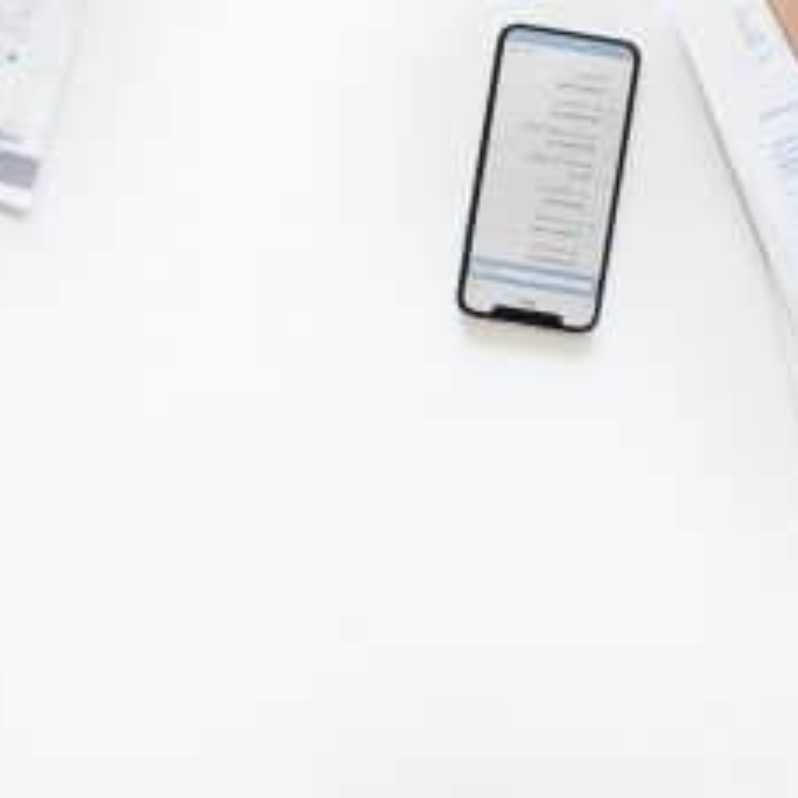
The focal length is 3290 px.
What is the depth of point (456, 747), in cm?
157.6
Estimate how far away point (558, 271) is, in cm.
157.5
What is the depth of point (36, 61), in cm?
158.3
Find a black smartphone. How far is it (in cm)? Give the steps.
Position in the image: (547, 176)
Edge pixels: (526, 323), (572, 33)
Size in pixels = sqrt((572 - 526)^2 + (323 - 33)^2) = 294 px
Physical size ≈ 14.1 cm
Distance from the camera = focal length * physical size / size in pixels = 3290 * 14.1 / 294 = 157.8 cm
